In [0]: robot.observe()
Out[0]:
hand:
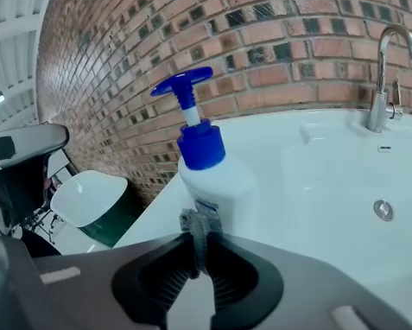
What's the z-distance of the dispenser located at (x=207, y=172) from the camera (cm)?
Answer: 8.1
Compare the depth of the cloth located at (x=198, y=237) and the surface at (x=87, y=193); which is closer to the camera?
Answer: cloth located at (x=198, y=237)
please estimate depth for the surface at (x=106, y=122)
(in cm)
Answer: 69.1
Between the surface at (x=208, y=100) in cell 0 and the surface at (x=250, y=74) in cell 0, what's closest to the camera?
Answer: surface at (x=250, y=74) in cell 0
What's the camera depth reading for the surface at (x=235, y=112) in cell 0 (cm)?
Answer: 40.7
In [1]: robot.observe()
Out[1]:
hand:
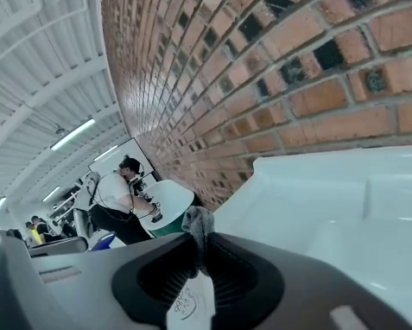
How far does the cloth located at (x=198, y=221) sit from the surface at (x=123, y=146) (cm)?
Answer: 305.6
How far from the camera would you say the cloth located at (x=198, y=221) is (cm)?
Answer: 10.7
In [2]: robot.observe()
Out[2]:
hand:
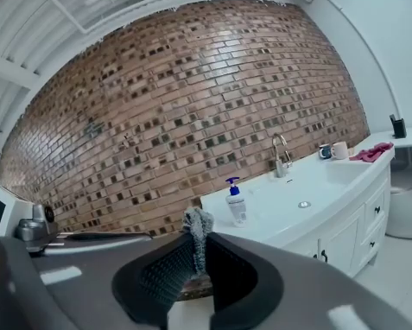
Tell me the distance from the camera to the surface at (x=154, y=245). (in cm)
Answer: 7.3
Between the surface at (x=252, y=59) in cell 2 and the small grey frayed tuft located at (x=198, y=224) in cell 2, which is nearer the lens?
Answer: small grey frayed tuft located at (x=198, y=224) in cell 2
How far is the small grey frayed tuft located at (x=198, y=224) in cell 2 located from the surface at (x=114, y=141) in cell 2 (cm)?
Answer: 89.2
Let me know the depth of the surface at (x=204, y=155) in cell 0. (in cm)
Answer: 7.9
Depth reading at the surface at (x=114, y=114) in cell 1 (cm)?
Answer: 299.7
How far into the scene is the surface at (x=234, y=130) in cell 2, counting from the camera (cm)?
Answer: 76.2
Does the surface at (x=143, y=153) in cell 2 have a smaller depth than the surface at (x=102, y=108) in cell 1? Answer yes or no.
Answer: yes
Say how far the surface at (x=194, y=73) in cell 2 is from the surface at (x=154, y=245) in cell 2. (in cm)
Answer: 93.1
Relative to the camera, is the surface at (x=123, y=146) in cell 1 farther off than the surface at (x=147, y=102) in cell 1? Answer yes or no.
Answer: yes
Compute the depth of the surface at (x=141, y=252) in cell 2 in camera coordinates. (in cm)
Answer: 6.4
